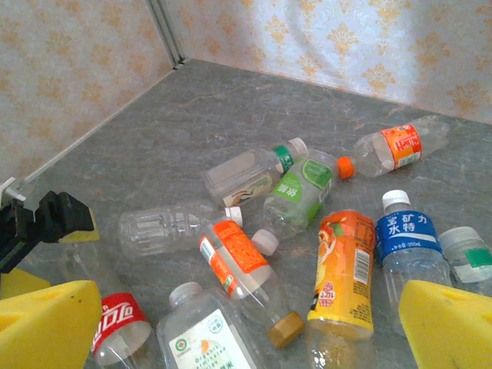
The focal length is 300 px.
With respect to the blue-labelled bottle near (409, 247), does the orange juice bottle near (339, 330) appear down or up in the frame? down
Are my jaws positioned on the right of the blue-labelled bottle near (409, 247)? nope
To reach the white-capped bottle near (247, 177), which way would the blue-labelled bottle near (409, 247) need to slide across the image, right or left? left
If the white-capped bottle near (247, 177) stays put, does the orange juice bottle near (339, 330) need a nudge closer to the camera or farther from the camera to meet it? farther
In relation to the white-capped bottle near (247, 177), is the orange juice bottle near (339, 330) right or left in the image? right
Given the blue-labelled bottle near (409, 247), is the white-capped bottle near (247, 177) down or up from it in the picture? up
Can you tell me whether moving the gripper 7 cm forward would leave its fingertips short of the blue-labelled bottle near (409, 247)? yep
